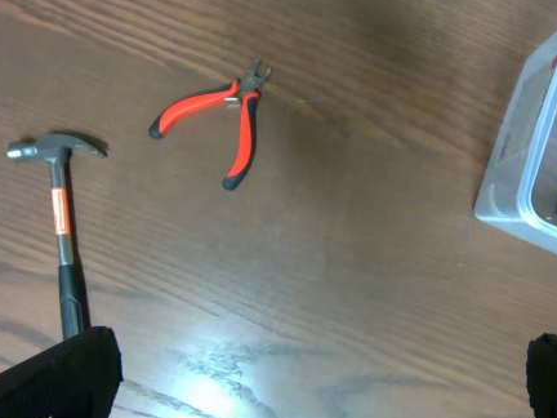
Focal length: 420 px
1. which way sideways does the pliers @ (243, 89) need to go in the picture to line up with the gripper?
Right.
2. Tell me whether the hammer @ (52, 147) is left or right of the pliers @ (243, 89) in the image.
Left.
